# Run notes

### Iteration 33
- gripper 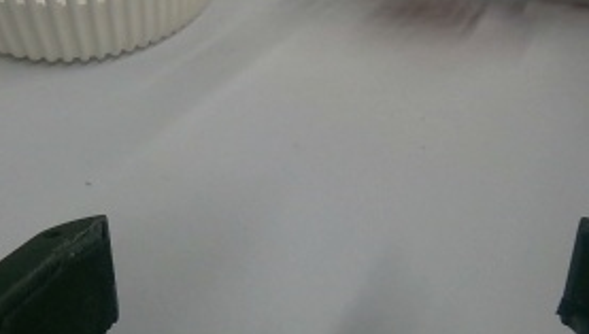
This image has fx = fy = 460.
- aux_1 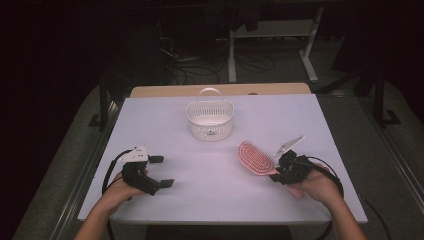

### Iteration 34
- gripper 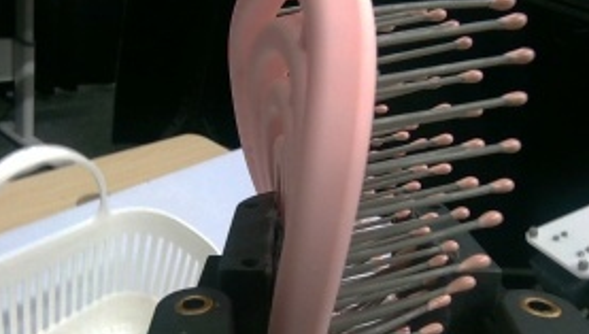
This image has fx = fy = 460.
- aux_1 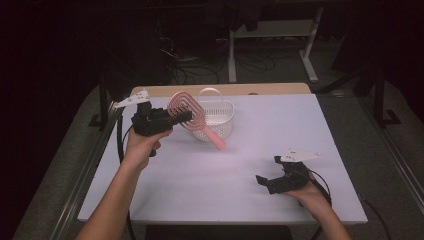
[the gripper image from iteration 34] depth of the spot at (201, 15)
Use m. 1.509
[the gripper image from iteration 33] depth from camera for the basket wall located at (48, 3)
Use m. 0.197
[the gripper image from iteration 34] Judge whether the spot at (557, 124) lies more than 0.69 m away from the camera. Yes.
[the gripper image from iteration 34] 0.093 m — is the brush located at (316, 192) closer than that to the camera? Yes.
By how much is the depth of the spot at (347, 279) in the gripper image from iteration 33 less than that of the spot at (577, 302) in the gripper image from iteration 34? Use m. 0.137
